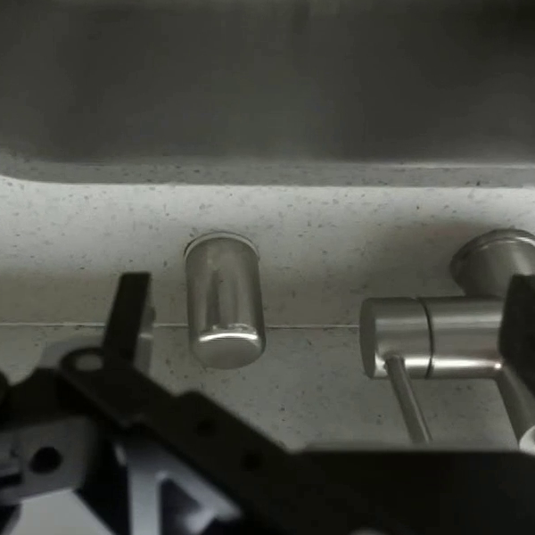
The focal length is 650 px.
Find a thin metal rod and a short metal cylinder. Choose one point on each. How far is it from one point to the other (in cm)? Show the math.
Thin metal rod: at (397, 370), depth ~ 33.6 cm
Short metal cylinder: at (222, 266), depth ~ 37.1 cm
Offset across the image ~ 10.3 cm
Depth offset = 37.1 - 33.6 = 3.5 cm
Total distance = sqrt(offset across the image**2 + depth offset**2) = sqrt(10.3**2 + 3.5**2) = 10.9 cm
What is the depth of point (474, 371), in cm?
34.7
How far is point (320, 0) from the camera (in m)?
0.503
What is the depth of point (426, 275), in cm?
41.1
